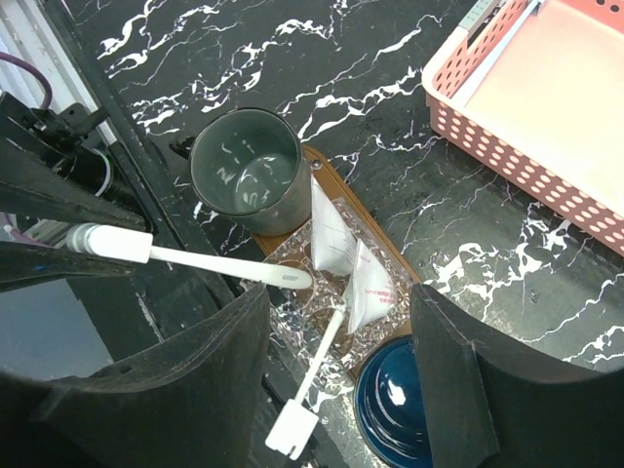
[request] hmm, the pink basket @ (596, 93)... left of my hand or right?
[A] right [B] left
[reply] A
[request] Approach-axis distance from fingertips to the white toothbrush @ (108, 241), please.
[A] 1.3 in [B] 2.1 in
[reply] A
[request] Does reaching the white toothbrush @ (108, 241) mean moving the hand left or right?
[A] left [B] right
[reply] A
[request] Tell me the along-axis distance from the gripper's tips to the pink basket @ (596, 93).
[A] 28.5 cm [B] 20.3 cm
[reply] A
